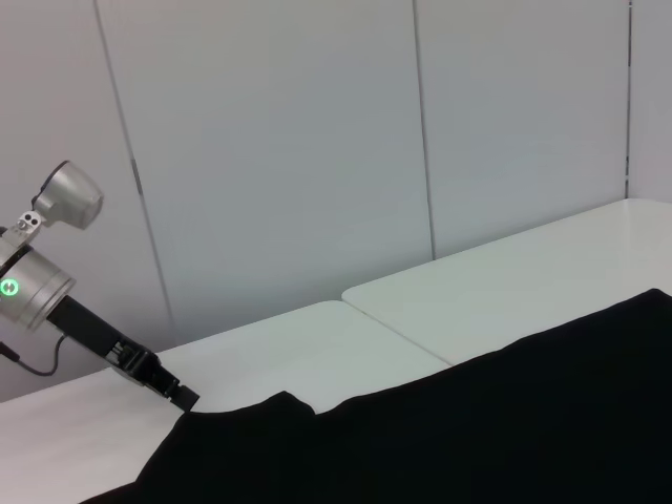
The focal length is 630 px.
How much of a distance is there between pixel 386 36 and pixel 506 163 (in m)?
0.280

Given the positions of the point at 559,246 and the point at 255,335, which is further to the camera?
the point at 559,246

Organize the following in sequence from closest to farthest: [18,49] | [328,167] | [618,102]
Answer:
[18,49], [328,167], [618,102]

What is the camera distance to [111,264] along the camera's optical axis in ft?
2.580

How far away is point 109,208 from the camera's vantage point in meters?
0.768

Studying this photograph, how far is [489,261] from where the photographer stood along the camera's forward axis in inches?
35.95

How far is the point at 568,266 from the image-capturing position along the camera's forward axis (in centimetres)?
85.9

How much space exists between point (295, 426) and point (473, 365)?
18.8 cm

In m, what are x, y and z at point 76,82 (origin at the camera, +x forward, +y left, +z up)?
(0.716, 0.296, 0.192)

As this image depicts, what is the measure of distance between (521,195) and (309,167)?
366 millimetres

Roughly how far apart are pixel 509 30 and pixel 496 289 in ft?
1.252

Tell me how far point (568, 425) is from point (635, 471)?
0.226 ft

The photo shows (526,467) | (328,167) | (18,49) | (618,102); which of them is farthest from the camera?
(618,102)

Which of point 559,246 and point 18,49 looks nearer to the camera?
point 18,49

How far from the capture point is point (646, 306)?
71.3cm

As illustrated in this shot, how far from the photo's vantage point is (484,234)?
3.289ft

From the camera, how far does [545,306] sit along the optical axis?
2.463ft

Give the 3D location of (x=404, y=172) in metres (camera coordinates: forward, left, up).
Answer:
(0.912, -0.090, 0.117)

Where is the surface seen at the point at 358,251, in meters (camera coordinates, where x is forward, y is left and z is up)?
(0.916, -0.024, 0.004)

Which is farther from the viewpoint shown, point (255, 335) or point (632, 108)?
point (632, 108)

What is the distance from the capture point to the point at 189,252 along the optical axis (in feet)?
2.687

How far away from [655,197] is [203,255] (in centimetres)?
74.5

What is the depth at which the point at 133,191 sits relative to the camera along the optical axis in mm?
774
